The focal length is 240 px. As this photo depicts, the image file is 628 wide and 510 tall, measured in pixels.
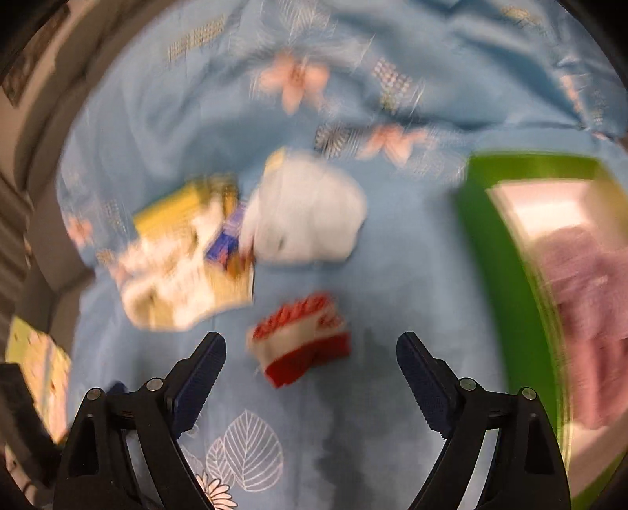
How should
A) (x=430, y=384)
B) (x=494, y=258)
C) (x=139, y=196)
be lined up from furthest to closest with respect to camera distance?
(x=139, y=196) → (x=494, y=258) → (x=430, y=384)

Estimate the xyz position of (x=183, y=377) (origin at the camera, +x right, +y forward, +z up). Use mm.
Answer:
(-45, 71, -38)

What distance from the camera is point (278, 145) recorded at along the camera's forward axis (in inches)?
11.88

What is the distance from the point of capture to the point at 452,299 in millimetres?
157

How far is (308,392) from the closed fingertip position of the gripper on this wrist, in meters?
0.063

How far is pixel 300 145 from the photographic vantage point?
0.298m

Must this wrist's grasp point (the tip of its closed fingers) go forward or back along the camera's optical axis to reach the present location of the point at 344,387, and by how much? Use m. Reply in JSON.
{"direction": "forward", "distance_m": 0.026}

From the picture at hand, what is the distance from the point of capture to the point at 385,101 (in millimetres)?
243

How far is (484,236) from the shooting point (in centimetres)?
14.5

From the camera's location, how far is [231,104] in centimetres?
25.8

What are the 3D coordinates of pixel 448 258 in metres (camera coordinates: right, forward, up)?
(0.109, 0.173, 0.008)

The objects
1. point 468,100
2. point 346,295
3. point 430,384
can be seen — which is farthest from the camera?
point 468,100

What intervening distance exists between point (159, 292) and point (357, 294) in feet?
0.675

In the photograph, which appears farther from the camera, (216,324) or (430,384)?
(216,324)

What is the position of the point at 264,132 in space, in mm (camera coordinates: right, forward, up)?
(-64, 287, 184)

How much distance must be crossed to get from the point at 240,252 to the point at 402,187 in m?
0.170

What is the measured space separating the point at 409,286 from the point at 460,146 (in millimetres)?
217

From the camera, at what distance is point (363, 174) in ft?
0.855

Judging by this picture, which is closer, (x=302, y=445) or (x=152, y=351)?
(x=302, y=445)

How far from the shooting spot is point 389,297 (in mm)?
177

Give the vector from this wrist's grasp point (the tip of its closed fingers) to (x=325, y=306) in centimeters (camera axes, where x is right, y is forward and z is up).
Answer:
(0.8, 3.9, 1.0)

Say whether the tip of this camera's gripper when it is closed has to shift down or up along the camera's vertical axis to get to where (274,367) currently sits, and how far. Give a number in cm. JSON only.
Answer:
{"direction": "down", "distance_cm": 3.1}

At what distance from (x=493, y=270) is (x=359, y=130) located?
0.792 ft

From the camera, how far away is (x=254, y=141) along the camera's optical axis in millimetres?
297

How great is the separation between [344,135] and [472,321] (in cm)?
26.6

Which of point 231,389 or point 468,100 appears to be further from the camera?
point 468,100

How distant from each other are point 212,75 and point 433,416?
0.388 meters
